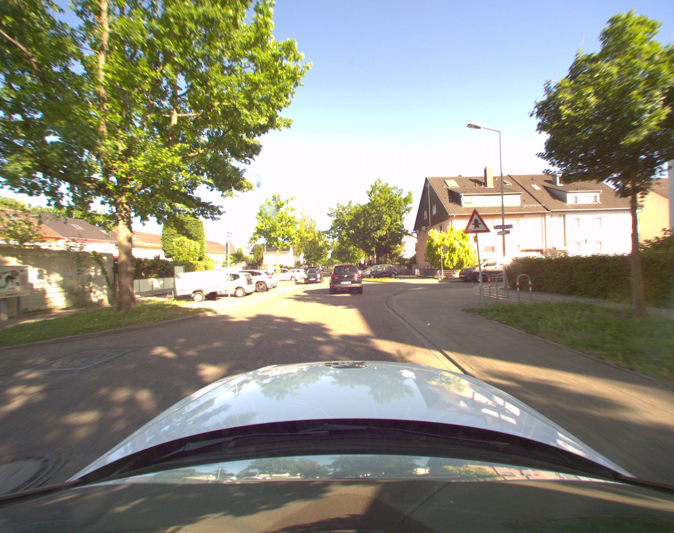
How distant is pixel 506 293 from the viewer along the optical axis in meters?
11.0

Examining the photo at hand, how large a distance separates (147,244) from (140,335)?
139 feet

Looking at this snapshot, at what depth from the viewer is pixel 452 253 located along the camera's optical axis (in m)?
23.0

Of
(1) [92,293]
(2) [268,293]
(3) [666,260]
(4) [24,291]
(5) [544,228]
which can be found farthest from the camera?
(5) [544,228]

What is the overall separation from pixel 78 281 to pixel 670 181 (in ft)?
81.7

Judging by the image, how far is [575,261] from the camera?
951 cm

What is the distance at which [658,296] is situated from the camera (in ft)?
23.0

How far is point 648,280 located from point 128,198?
1623 cm

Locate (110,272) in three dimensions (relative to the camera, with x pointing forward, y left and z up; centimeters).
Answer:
(1274, 1167, -39)

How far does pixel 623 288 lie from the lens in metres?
7.87

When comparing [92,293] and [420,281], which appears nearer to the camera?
[92,293]

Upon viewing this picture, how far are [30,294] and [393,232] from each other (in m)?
36.6

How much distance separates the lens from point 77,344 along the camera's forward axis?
5.62 m

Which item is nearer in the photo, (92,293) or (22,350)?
(22,350)

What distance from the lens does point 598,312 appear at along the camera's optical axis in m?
6.00

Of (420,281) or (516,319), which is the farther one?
(420,281)

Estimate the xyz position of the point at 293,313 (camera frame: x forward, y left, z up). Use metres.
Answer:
(8.48, 1.63, -1.60)

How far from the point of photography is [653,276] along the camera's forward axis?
7.12 metres

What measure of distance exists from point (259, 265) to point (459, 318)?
33513mm

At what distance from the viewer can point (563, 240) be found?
28.5m

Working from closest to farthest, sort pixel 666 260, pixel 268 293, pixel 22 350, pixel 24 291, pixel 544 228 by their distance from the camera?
pixel 22 350 < pixel 666 260 < pixel 24 291 < pixel 268 293 < pixel 544 228

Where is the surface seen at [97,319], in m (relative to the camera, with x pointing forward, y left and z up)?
(7.56, 7.32, -1.62)

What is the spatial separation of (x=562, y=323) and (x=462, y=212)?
81.0 ft
